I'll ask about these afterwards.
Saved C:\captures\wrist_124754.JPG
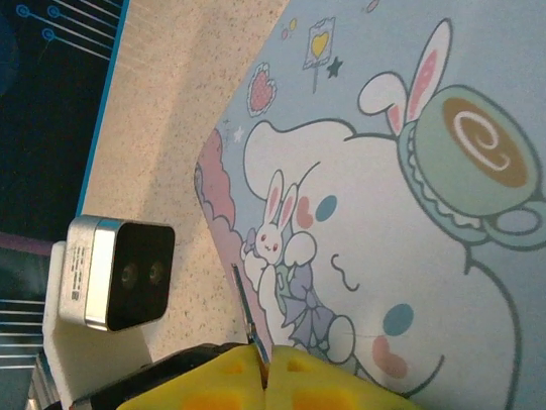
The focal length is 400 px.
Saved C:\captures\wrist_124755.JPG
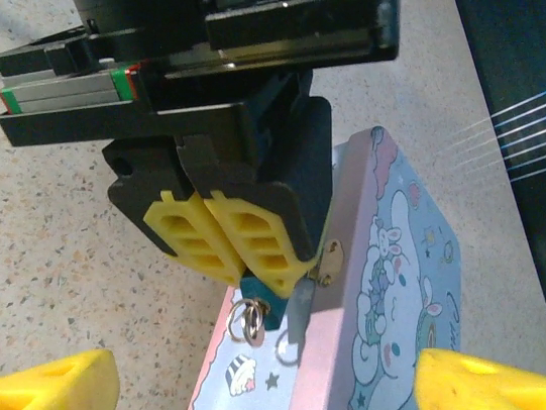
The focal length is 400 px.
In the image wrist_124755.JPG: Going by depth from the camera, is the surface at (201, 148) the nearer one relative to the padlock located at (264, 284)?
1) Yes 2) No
1) Yes
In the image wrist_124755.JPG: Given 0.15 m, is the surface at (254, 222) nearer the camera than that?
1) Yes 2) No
1) Yes
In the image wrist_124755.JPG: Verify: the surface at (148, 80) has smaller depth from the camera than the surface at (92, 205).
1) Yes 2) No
1) Yes
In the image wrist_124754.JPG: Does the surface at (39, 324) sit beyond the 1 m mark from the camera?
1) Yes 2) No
2) No
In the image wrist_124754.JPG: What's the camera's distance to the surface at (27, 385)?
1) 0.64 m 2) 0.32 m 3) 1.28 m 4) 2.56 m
1) 0.64 m
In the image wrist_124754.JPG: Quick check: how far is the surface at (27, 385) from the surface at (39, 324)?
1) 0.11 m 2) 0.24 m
1) 0.11 m
